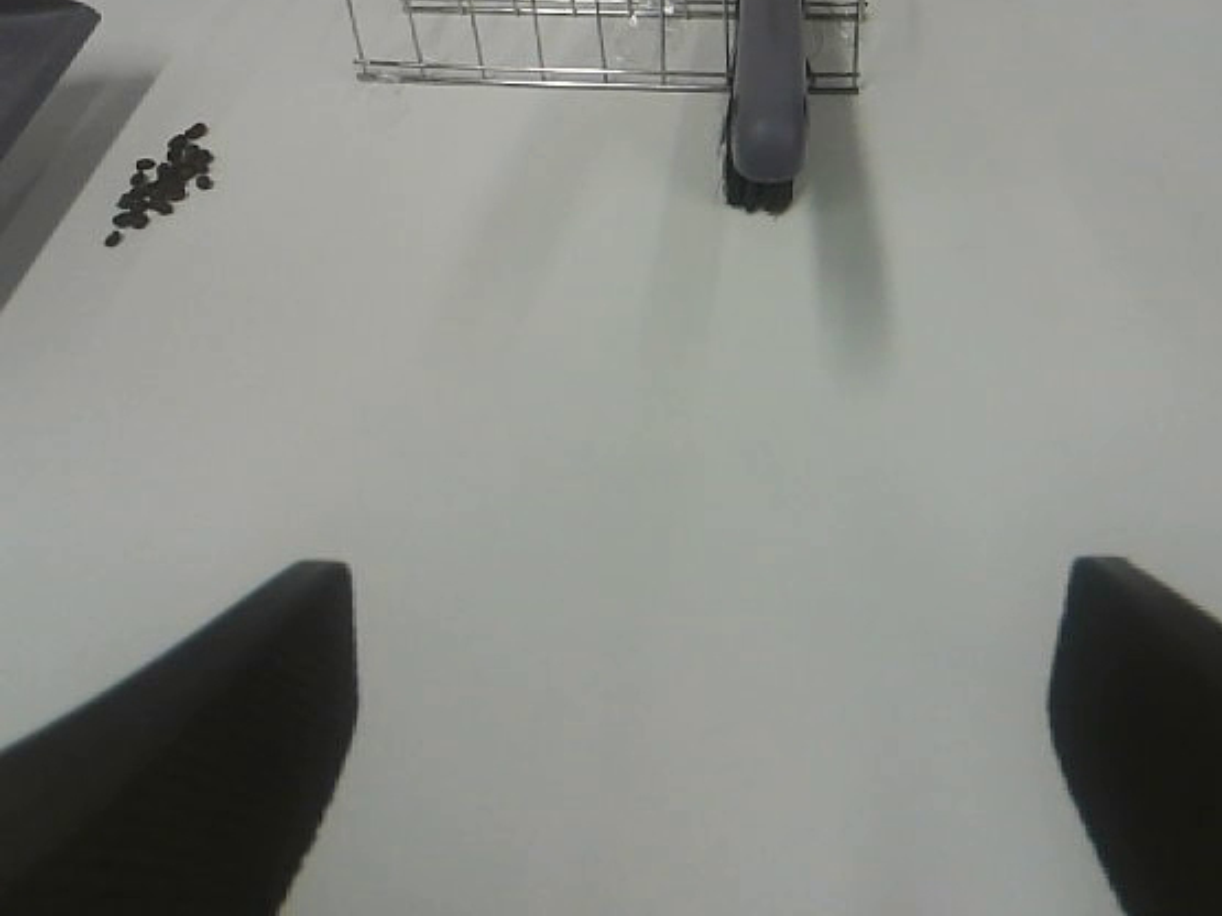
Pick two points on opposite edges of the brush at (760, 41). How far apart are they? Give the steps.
True size ≈ 3.2 cm
Opposite edges: (734, 39), (804, 45)
Size in the image = √((804 - 734)² + (45 - 39)²) = 70 px
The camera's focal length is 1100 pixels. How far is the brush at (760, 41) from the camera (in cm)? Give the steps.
Distance = focal length × true size / size in the image = 1100 × 3.2 / 70 = 50.3 cm
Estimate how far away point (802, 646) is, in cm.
39.2
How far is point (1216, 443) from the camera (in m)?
0.449
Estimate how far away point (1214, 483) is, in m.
0.435
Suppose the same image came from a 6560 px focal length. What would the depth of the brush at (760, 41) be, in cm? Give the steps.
Distance = focal length × true size / size in the image = 6560 × 3.2 / 70 = 299.9 cm
